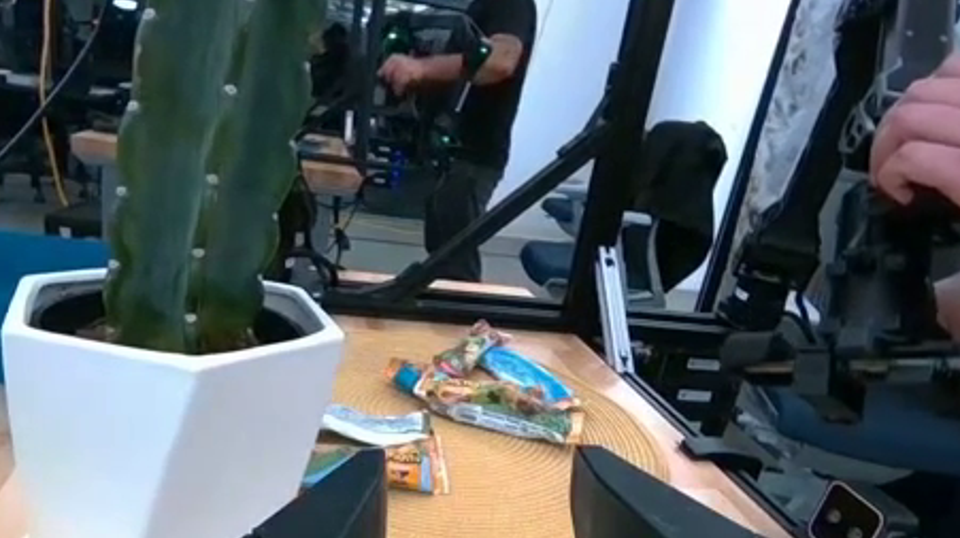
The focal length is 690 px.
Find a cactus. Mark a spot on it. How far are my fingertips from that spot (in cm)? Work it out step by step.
Where the fingertips would meet: at (486, 481), depth ~ 11.0 cm
Cactus: at (230, 26), depth ~ 24.3 cm
Forward = object depth - fingertip depth = 24.3 - 11.0 = 13.3 cm
Right of the fingertips ~ -7.8 cm
Down from the fingertips ~ -13.8 cm
Straight-line distance = sqrt(forward**2 + right**2 + down**2) = sqrt(13.3**2 + (-7.8)**2 + (-13.8)**2) = 20.7 cm
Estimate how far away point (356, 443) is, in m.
0.508
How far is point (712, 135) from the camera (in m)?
2.523
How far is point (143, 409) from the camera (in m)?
0.260
